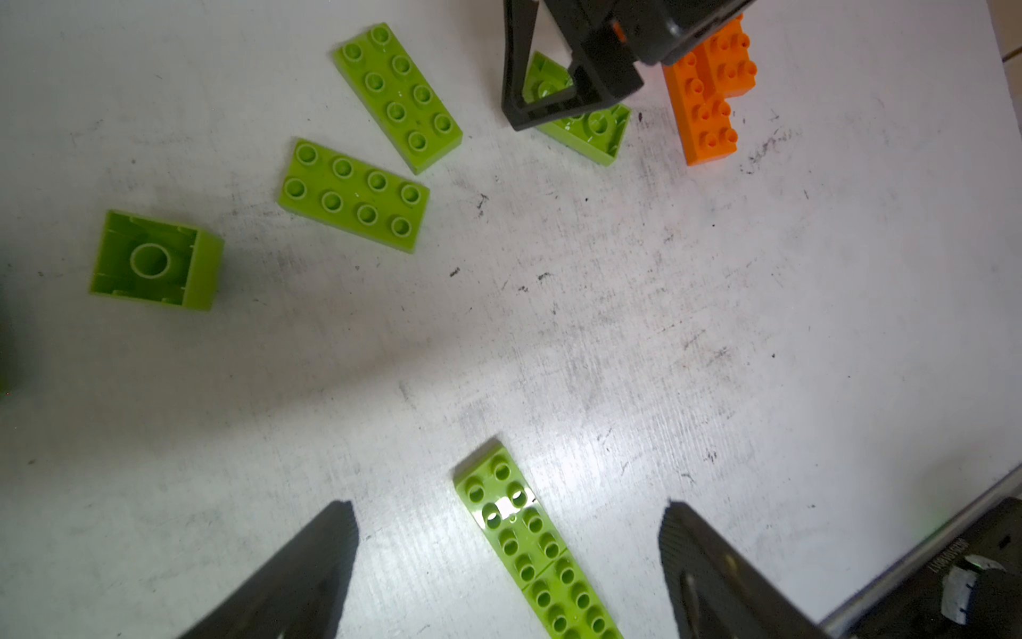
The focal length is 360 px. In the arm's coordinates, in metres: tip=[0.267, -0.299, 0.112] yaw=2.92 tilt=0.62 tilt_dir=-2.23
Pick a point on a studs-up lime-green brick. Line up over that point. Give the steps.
Studs-up lime-green brick: at (374, 63)
Spot straight below the gripper: (455, 437)
Gap right in the image ≈ -0.043 m
Gap up in the image ≈ 0.175 m
Image right, in the arm's axes = (cos(yaw), sin(yaw)) = (cos(2.92), sin(2.92)) = (-0.976, 0.220)
Image up, in the arm's axes = (-sin(yaw), cos(yaw)) = (-0.220, -0.976)
Move = gap right × image right + gap up × image up = -0.043 × (-0.976, 0.220) + 0.175 × (-0.220, -0.976) = (0.003, -0.180) m
Goal = tip + move = (0.267, -0.299) + (0.003, -0.180) = (0.270, -0.479) m
Length of the move = √(0.003² + (-0.180)²) = 0.180 m
Lined up to begin with (within 0.02 m)? 0.180 ≥ 0.02, so no
